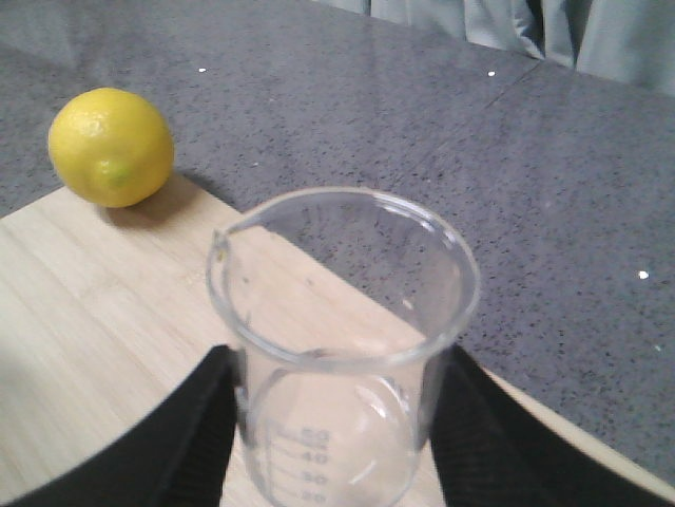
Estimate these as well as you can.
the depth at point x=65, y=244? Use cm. Approximately 28.9 centimeters.
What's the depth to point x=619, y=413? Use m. Approximately 0.223 meters.
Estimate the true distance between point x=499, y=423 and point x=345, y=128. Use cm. Approximately 34.5 centimeters.
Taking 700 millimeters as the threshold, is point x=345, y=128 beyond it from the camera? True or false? False.
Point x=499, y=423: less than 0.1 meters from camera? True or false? True.
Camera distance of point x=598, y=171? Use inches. Approximately 13.8 inches.
